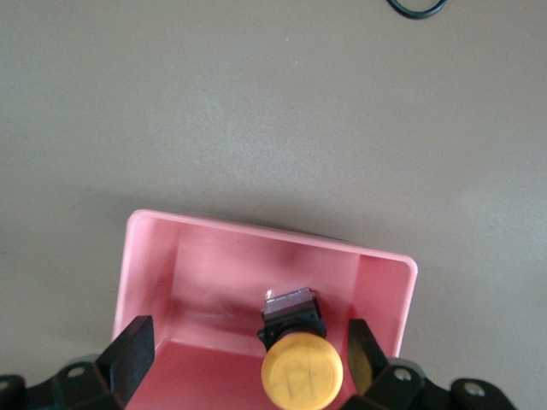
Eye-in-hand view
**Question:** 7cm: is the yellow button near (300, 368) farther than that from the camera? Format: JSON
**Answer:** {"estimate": true}

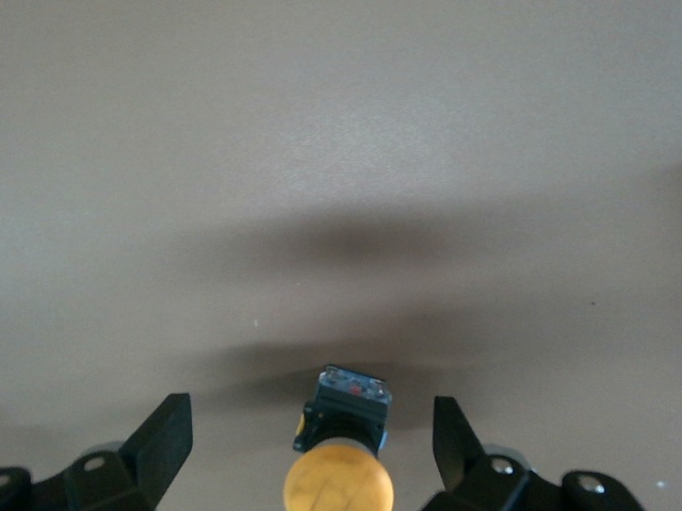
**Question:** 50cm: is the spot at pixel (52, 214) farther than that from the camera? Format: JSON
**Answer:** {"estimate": false}

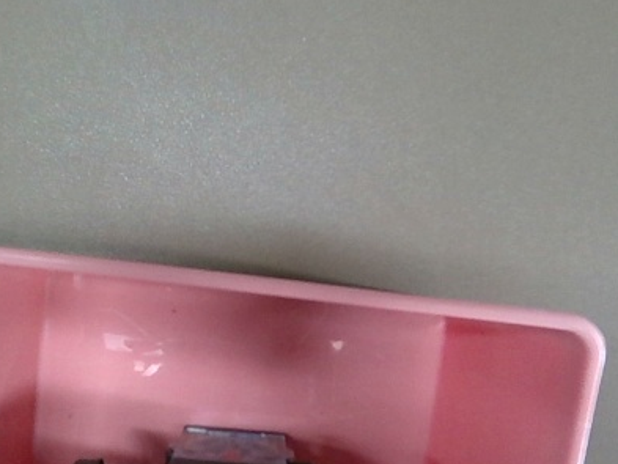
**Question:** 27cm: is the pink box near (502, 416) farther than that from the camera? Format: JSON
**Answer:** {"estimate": false}

